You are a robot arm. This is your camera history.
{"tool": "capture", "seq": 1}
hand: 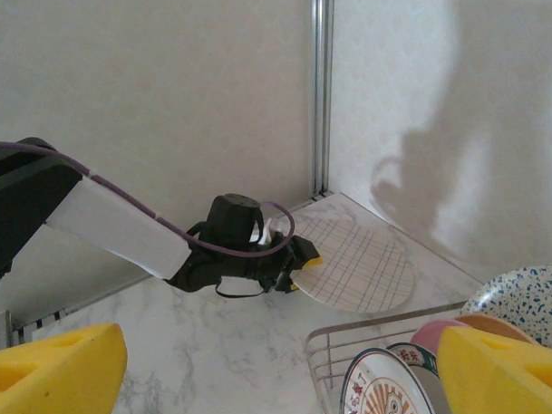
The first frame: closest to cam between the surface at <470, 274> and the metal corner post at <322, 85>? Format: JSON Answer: {"result": "surface at <470, 274>"}
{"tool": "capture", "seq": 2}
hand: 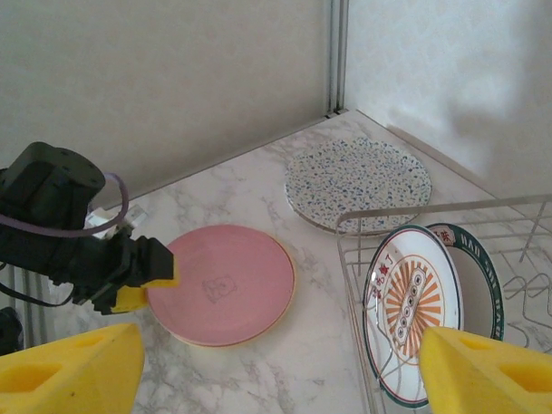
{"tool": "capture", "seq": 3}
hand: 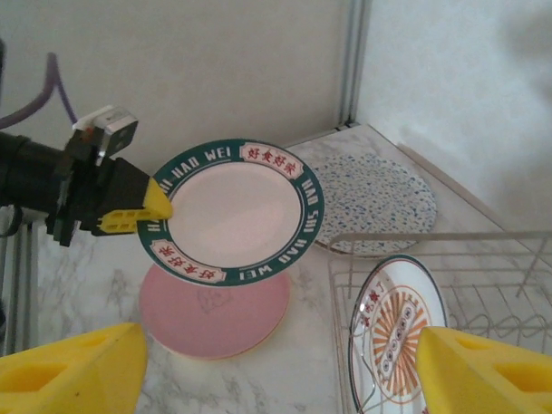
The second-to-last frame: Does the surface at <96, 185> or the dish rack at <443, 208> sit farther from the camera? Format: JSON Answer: {"result": "dish rack at <443, 208>"}
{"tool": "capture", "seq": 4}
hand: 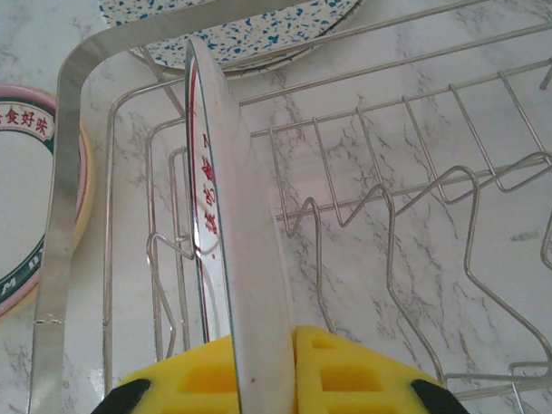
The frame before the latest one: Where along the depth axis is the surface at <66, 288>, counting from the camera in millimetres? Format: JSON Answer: {"result_mm": 530}
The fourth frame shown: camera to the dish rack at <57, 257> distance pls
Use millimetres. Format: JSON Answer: {"result_mm": 143}
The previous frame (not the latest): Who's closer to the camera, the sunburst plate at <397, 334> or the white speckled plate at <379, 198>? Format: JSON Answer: {"result": "sunburst plate"}
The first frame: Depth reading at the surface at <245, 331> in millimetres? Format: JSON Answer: {"result_mm": 590}
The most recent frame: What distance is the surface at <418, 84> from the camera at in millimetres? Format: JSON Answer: {"result_mm": 256}
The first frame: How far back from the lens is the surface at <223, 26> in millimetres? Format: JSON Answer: {"result_mm": 627}
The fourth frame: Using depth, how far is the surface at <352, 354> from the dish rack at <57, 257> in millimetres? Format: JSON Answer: {"result_mm": 125}
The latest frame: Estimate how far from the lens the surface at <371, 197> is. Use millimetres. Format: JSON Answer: {"result_mm": 235}
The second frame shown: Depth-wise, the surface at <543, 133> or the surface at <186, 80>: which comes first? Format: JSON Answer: {"result": "surface at <543, 133>"}
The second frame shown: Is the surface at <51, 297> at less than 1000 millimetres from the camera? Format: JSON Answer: {"result": true}
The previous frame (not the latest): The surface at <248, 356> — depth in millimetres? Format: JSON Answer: {"result_mm": 448}
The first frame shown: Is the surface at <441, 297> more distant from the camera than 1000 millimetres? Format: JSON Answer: {"result": false}
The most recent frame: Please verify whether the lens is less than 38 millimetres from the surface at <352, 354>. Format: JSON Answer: {"result": false}
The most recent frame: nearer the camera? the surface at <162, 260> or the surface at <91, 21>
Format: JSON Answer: {"result": "surface at <162, 260>"}
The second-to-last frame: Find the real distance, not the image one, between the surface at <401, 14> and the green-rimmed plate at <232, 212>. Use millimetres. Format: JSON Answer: {"result_mm": 512}
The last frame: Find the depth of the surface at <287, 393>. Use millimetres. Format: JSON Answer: {"result_mm": 61}
